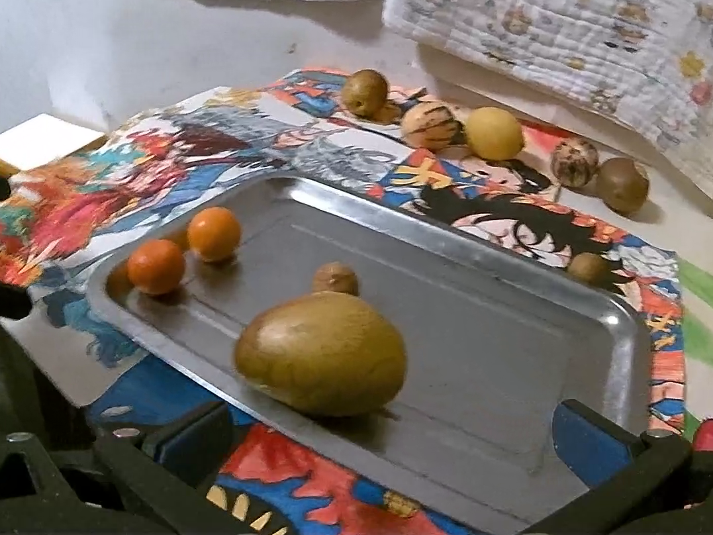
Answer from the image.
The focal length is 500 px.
The large yellow-green fruit at [322, 353] — depth?
(A) 40 cm
(B) 19 cm

(B) 19 cm

I need the width of the large yellow-green fruit at [322, 353].
(A) 27 cm
(B) 7 cm
(C) 13 cm
(D) 3 cm

(B) 7 cm

What is the depth value of the small brown round fruit at [620, 179]?
(A) 76 cm
(B) 43 cm

(B) 43 cm

The metal tray — depth?
(A) 10 cm
(B) 6 cm
(C) 29 cm
(D) 17 cm

(C) 29 cm

